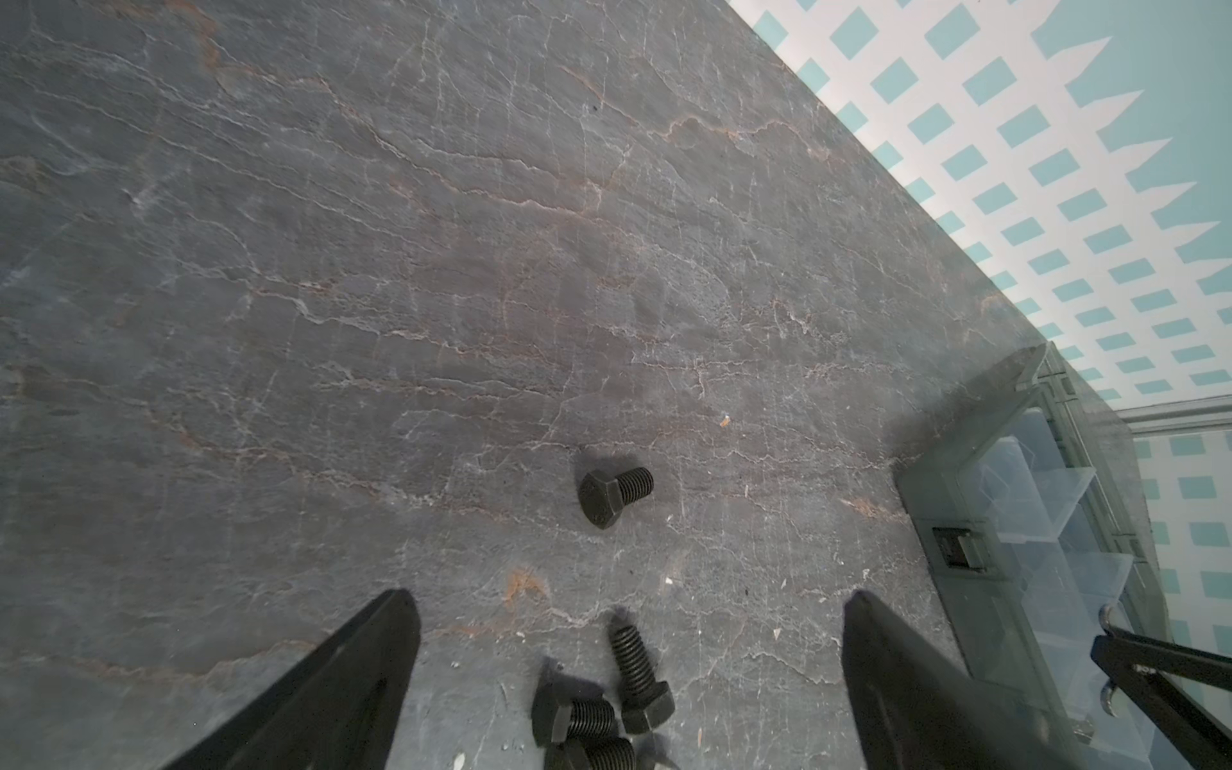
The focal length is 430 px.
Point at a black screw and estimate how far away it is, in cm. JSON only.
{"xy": [562, 715], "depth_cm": 16.2}
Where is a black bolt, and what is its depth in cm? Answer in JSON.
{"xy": [605, 493], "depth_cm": 18.7}
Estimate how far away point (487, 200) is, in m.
0.22
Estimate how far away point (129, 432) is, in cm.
13.7
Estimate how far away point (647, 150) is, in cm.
28.1
